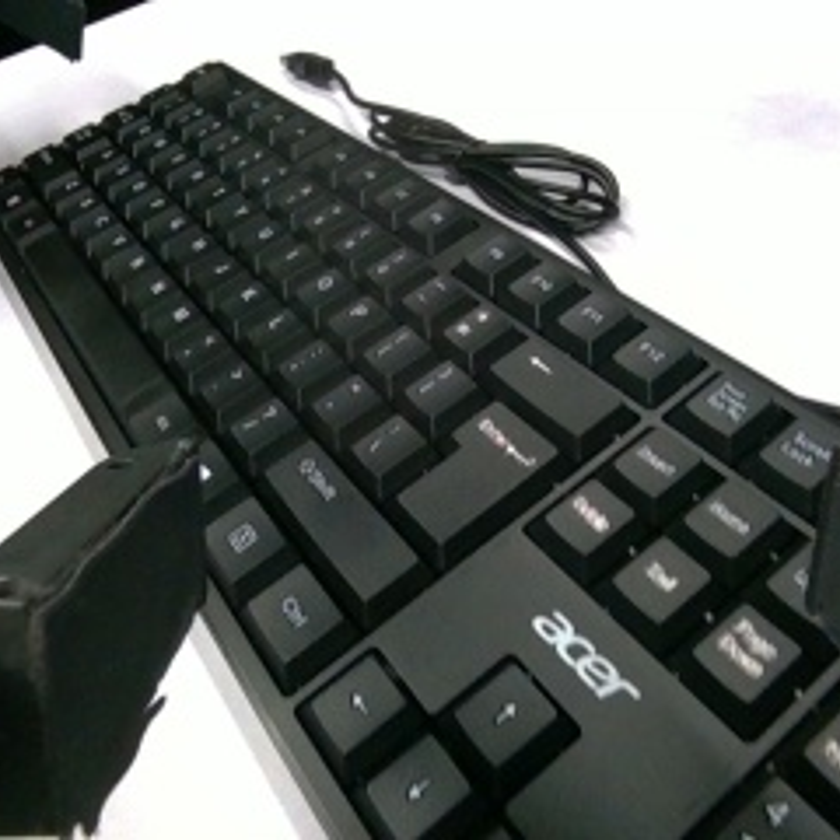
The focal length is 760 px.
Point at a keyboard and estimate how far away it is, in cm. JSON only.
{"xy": [509, 481], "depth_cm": 16.1}
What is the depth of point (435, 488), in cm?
16.5
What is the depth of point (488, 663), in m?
0.141
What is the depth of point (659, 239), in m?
0.234
